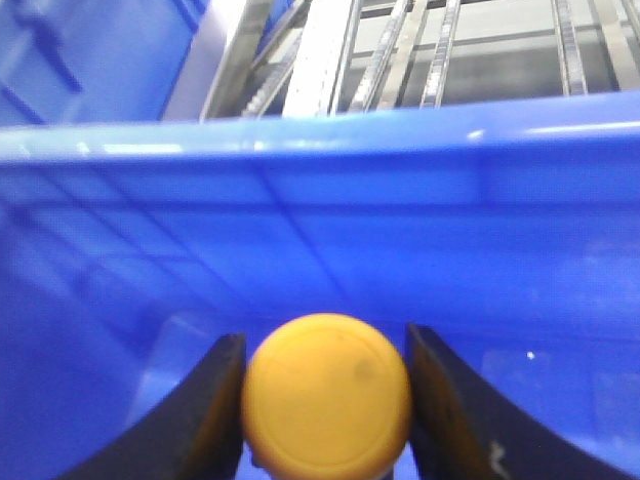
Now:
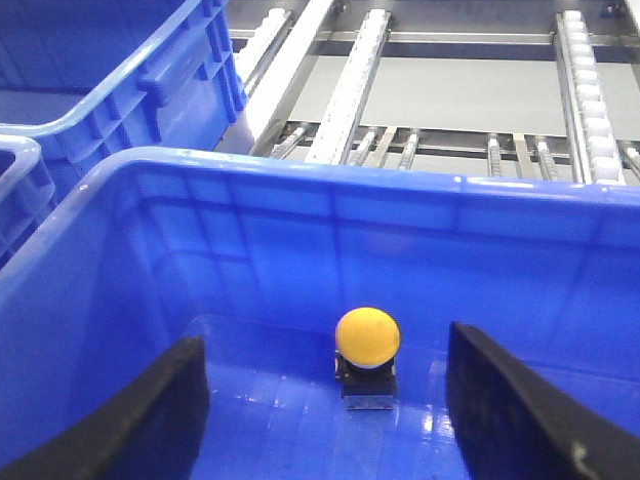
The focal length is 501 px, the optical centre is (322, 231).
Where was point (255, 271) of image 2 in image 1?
[212, 269]
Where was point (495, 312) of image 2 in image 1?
[571, 296]
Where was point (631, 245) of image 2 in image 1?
out of view
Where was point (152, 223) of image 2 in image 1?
[45, 233]
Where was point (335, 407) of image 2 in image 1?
hidden
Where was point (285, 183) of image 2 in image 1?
[183, 166]
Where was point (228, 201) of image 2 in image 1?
[121, 198]
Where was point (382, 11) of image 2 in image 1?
out of view
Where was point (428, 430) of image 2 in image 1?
hidden
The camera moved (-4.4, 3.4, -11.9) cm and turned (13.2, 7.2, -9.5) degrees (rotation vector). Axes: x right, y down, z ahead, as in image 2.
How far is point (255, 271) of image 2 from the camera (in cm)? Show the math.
Match in image 1: (212, 269)
Lens distortion: small
Corrected for the turn = (212, 269) rotated by (-13.2, -7.2, 9.5) degrees = (122, 367)
Disparity in x = 122 − 255 = -133 px
Pixels from centre = 122 − 322 = -200 px
Depth = (focal length × move right − pixels from centre × move ahead) / disparity = (501 × (-4.4) − (-200) × (-11.9)) / (-133) = (-2204.4 − 2380) / (-133) = -4584.4 / (-133) = 34.5 cm
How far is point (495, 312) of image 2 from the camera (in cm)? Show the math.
Match in image 1: (571, 296)
Lens distortion: small
Corrected for the turn = (571, 296) rotated by (-13.2, -7.2, 9.5) degrees = (487, 449)
Disparity in y = 449 − 312 = 137 px
Pixels from centre = 449 − 231 = 218 px
Depth = (focal length × move down − pixels from centre × move ahead) / disparity = (501 × 3.4 − 218 × (-11.9)) / 137 = (1703.4 − (-2594.2)) / 137 = 4297.6 / 137 = 31.4 cm
